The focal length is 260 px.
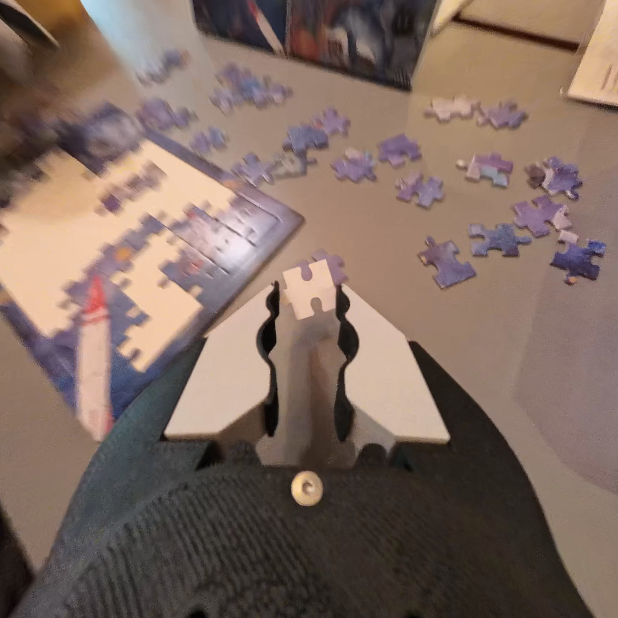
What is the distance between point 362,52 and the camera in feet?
0.84

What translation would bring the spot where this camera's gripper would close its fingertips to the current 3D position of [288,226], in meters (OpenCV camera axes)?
(-0.017, -0.053, 0.059)

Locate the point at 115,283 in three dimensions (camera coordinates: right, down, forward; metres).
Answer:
(-0.157, -0.021, 0.210)

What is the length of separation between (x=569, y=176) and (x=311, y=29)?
28.2cm

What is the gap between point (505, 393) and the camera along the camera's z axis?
0.15 m

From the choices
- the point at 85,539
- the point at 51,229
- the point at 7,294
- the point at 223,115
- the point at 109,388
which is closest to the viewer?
the point at 85,539

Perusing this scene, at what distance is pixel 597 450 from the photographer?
0.14m

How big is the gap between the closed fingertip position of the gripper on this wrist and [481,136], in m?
0.21

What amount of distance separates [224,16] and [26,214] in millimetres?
314

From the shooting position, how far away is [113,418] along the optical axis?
0.558 feet

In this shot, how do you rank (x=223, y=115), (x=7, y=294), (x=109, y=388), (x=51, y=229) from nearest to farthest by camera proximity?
(x=109, y=388)
(x=7, y=294)
(x=51, y=229)
(x=223, y=115)

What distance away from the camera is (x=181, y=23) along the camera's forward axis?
0.35 metres

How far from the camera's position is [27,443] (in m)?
0.17

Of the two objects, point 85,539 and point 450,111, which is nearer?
point 85,539

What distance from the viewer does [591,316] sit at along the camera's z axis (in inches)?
6.37

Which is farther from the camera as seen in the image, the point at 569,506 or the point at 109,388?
the point at 109,388

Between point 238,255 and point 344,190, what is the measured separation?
105 millimetres

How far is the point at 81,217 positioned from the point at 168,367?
180mm

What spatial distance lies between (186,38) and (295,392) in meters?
0.47

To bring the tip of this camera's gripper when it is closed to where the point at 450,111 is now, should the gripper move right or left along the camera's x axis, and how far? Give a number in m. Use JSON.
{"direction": "right", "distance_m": 0.130}

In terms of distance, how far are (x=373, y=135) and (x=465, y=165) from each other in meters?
0.09

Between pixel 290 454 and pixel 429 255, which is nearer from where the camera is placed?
pixel 290 454

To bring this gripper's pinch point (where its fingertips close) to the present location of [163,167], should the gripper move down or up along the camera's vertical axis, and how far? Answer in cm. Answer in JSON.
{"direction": "up", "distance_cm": 12.3}

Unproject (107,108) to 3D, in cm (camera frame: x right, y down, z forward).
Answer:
(-23.2, -23.1, 29.9)

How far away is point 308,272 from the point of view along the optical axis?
15.4cm

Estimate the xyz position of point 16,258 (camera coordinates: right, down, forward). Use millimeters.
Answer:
(-261, -45, 231)

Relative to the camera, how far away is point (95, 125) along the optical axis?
0.29m
